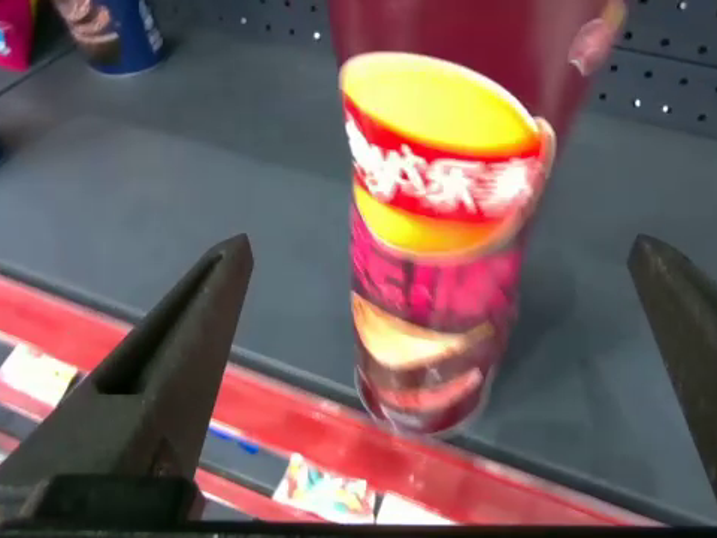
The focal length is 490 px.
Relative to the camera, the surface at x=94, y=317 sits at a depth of 27 centimetres.
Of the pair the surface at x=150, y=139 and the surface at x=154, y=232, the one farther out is the surface at x=150, y=139.
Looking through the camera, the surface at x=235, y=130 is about 37 centimetres away.
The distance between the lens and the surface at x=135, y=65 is 41 centimetres.
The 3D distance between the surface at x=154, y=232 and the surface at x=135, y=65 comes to 19 centimetres.
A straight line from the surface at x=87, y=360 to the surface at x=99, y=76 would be 26 centimetres long.
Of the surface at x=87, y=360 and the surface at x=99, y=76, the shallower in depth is the surface at x=87, y=360.
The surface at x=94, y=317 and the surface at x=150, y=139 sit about 15 centimetres from each other.
